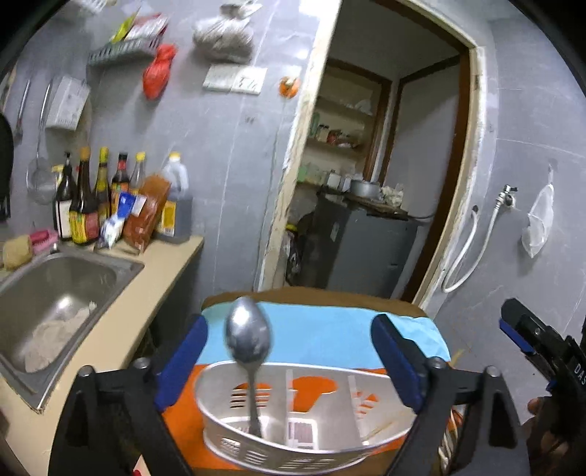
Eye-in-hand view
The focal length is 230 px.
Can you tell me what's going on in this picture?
In a kitchen with grey walls, a black gripper is at a table with a spoon and a white divided container, with a sink and a counter of bottles on the left.

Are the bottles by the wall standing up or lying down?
The bottles are standing upright.

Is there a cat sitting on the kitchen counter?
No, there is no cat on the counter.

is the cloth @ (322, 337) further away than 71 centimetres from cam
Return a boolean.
False

